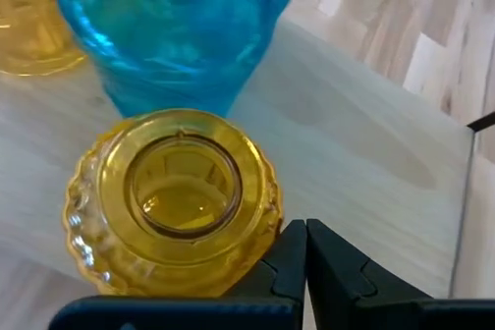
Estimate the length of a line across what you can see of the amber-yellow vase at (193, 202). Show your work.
True size ≈ 6.1 cm
Opposite edges: (66, 200), (281, 205)
Apparent size = √((281 − 66)² + (205 − 200)²) = 215 px
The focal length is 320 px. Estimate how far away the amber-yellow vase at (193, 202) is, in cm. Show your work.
Depth = focal length × true size ÷ apparent size = 320 × 6.1 ÷ 215 = 9.1 cm
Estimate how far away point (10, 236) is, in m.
0.137
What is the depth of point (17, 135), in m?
0.148
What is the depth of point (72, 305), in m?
0.034
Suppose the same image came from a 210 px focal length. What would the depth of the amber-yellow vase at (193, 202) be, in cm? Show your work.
Depth = focal length × true size ÷ apparent size = 210 × 6.1 ÷ 215 = 6.0 cm
